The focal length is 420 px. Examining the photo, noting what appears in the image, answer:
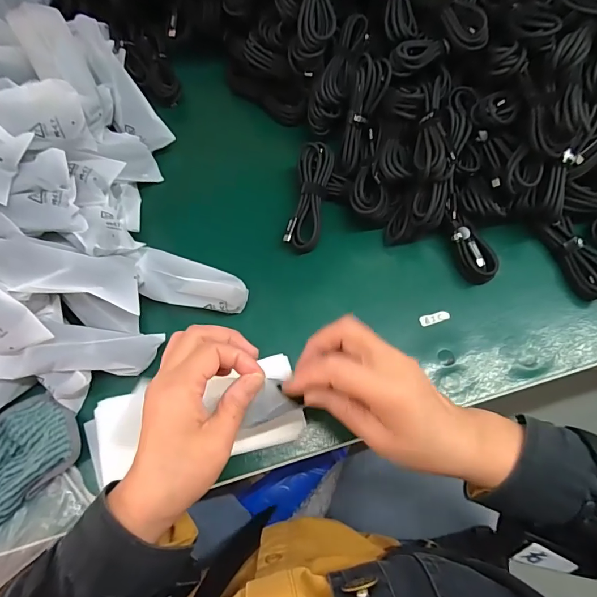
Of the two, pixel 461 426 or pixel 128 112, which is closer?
pixel 461 426

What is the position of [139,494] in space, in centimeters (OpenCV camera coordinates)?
(-9.7, 12.0, 25.1)

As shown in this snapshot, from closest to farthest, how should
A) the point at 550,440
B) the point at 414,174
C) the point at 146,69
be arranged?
the point at 550,440, the point at 414,174, the point at 146,69

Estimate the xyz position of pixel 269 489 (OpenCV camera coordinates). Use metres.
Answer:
(-0.039, 0.253, 0.548)

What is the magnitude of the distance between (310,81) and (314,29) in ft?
0.16

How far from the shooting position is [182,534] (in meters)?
0.29

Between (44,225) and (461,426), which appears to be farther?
(44,225)

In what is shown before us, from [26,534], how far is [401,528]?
342 millimetres

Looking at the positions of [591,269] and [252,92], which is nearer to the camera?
[591,269]

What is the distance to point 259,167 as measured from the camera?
1.729ft

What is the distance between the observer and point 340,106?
0.44 m

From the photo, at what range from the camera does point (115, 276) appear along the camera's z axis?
0.37m

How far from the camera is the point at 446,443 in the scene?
0.27 meters

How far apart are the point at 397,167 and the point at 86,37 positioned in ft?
1.17

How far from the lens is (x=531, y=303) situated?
416mm

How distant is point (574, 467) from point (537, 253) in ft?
0.77

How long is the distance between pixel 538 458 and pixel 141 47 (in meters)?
0.58

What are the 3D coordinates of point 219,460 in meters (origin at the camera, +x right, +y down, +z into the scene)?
(-0.050, 0.103, 0.262)

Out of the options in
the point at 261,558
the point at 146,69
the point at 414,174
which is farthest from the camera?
the point at 146,69

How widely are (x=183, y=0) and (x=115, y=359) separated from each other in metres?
0.43

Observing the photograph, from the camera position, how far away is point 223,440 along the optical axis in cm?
26.4

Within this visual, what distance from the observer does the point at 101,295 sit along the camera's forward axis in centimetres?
36.1

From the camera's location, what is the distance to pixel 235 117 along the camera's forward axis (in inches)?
20.55
